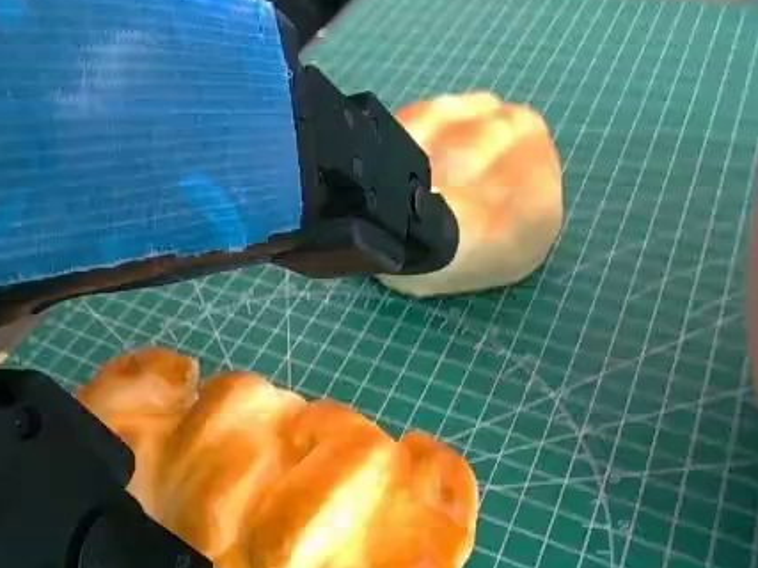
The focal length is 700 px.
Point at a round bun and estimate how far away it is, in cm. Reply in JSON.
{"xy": [494, 189], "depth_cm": 22.3}
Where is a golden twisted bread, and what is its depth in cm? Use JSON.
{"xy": [297, 517], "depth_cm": 14.7}
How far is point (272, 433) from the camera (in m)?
0.16
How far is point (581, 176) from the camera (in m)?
0.28
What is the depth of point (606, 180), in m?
0.28
